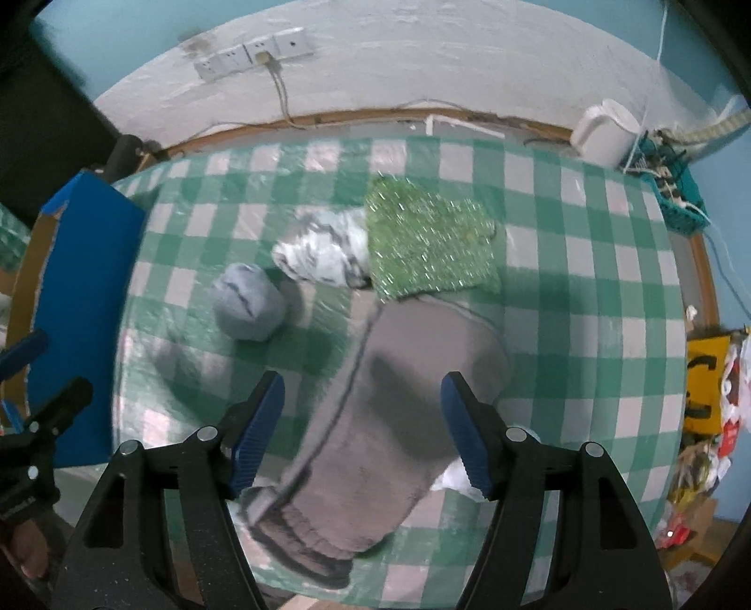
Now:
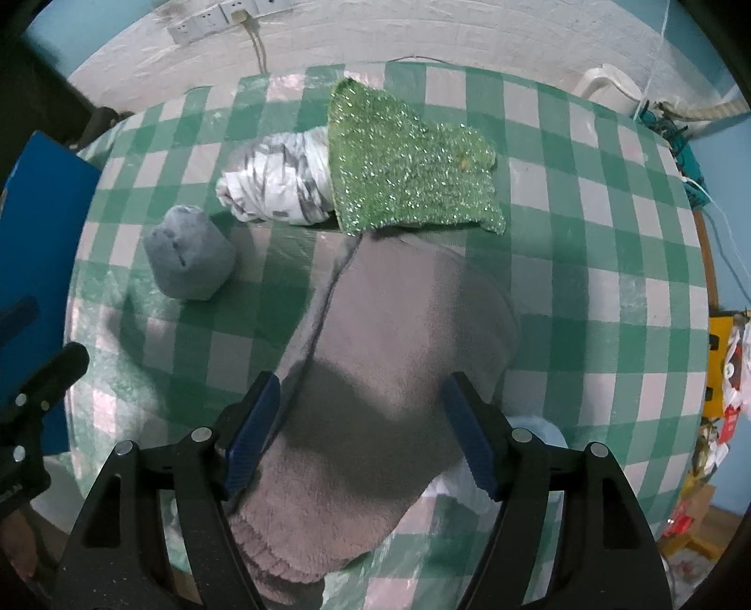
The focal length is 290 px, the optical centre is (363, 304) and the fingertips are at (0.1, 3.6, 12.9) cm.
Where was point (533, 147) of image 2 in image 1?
[528, 212]
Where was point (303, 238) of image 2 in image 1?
[342, 295]
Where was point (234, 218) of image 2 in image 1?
[284, 275]
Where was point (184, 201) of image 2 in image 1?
[240, 257]
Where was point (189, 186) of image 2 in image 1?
[240, 241]
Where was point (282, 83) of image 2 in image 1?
[318, 154]
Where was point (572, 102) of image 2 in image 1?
[564, 166]
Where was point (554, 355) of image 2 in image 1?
[539, 385]
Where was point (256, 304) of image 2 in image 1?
[303, 345]
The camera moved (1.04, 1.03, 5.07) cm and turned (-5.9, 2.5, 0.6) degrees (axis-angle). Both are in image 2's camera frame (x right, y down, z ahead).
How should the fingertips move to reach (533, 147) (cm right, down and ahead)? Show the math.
Same point in image 1: (528, 212)
Lens distortion: too large to triangulate
Depth ≈ 15.9 cm
Right of the camera ≈ 12.2 cm
Down from the camera ≈ -11.3 cm
From the fingertips = (right, down, depth) − fingertips = (12.2, -11.3, 15.9) − (0.1, 3.6, 12.9) = (12.1, -14.9, 3.0) cm
Between the fingers? no
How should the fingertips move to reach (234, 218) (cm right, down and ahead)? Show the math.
Same point in image 1: (284, 275)
Lens distortion: too large to triangulate
Depth ≈ 17.4 cm
Right of the camera ≈ -8.6 cm
Down from the camera ≈ -5.7 cm
From the fingertips = (right, down, depth) − fingertips = (-8.6, -5.7, 17.4) − (0.1, 3.6, 12.9) = (-8.7, -9.3, 4.5) cm
Between the fingers? no
